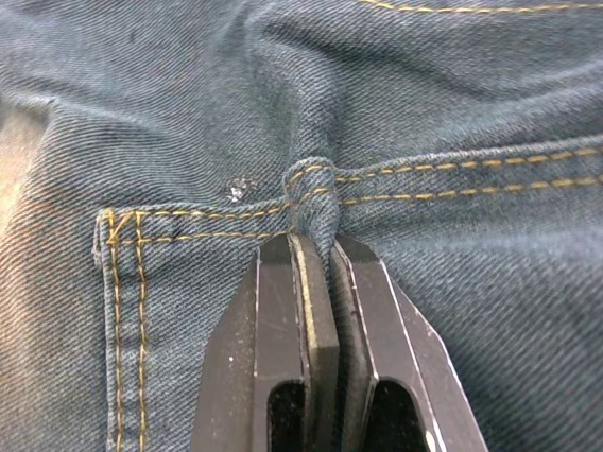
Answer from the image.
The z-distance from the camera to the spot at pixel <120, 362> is 9.1 cm.
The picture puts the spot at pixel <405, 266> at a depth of 8.8 cm.
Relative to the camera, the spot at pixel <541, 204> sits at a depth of 8.8 cm.
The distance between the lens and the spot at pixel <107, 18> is 14.7 cm.
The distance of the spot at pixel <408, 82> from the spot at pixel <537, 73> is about 3.0 cm.
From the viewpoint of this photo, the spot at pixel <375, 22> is 11.2 cm away.
